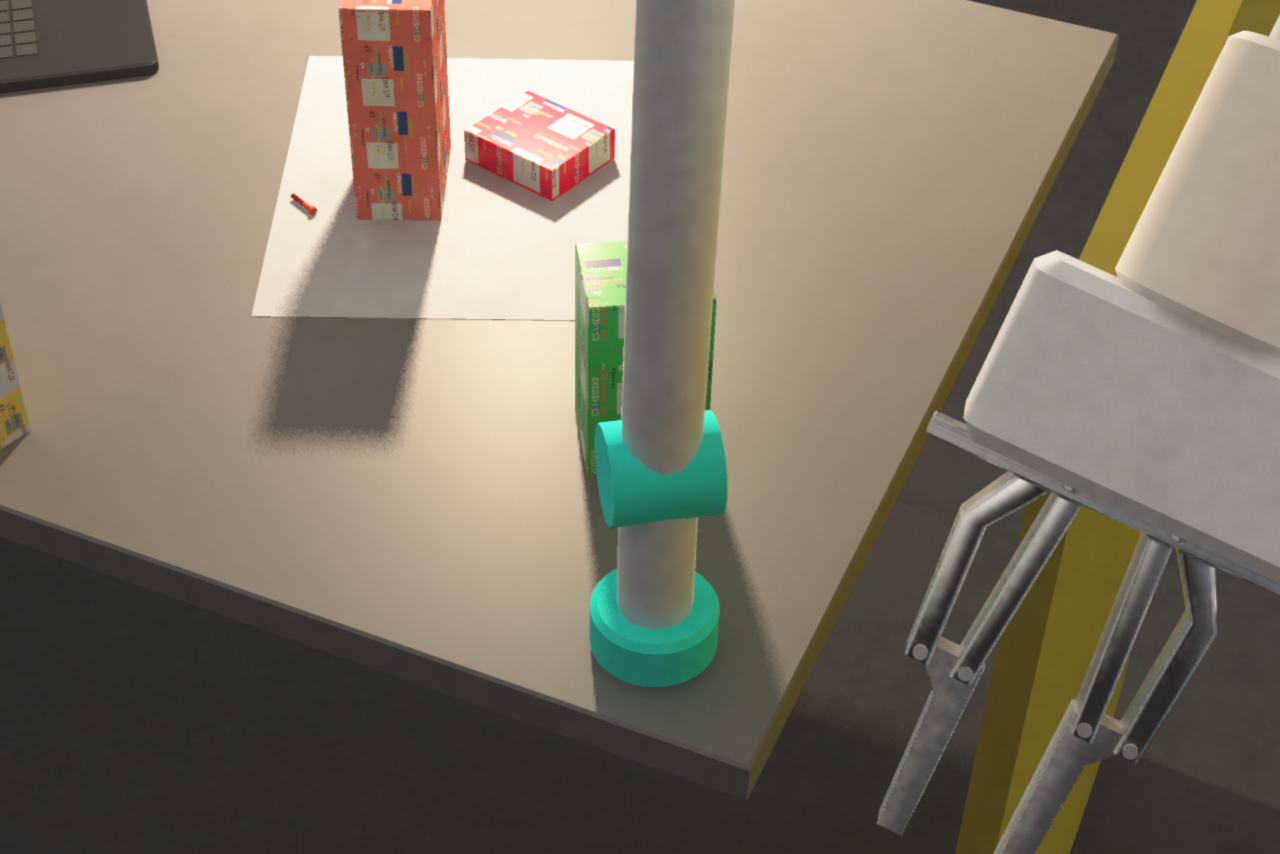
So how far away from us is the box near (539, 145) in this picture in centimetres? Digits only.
151
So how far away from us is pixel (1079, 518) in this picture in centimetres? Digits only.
94
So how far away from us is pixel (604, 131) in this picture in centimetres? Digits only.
153
